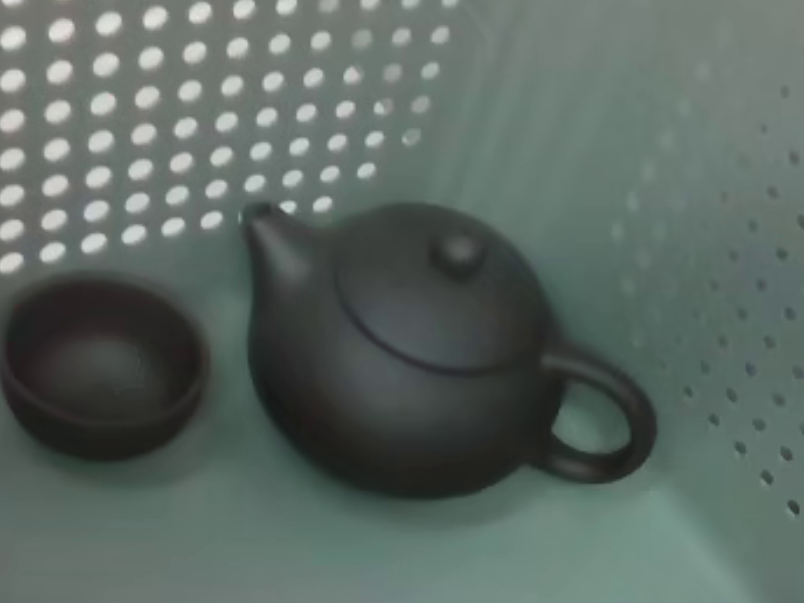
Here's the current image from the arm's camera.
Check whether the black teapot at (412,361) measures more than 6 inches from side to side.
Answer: No
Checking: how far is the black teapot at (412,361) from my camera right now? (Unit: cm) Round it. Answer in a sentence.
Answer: Relative to the camera, the black teapot at (412,361) sits at a depth of 33 centimeters.
